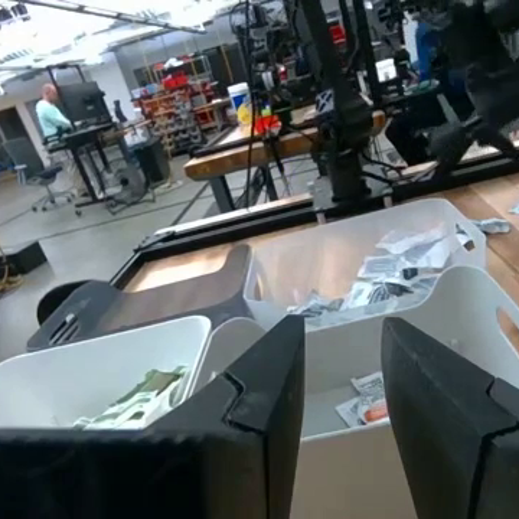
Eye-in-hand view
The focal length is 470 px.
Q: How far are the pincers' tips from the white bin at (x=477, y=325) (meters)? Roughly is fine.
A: 0.27 m.
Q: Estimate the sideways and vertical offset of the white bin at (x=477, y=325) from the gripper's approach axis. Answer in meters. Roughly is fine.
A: 0.12 m to the right; 0.11 m down.
